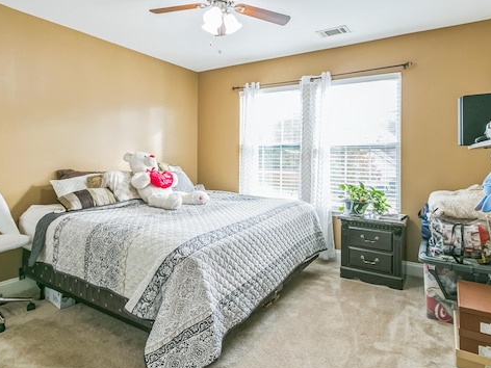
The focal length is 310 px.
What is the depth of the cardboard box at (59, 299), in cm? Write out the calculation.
Endpoints: (44, 290), (75, 304)
Physical size ≈ 28.0 cm
Apparent size = √((75 - 44)² + (304 - 290)²) = 34 px
Distance = focal length · physical size / apparent size = 310 · 28.0 / 34 = 255.3 cm
